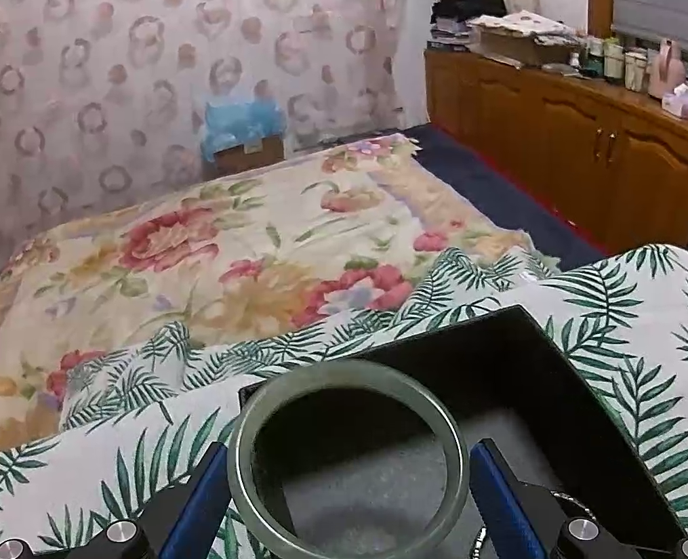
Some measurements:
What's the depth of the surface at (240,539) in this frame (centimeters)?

15.6

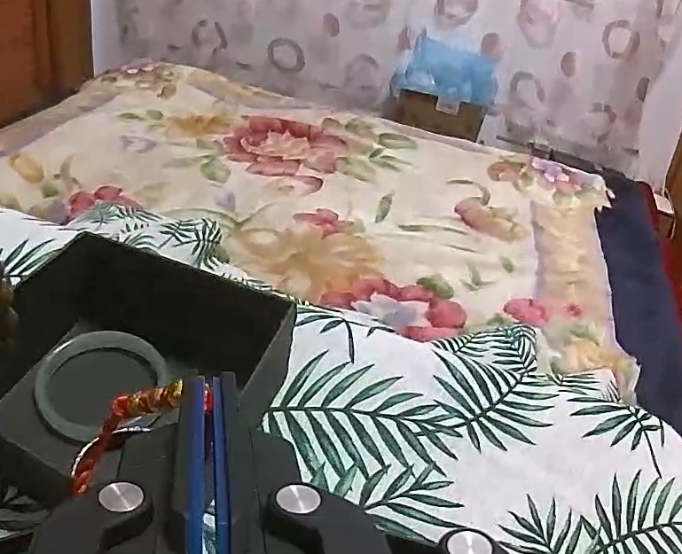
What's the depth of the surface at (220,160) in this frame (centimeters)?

108.0

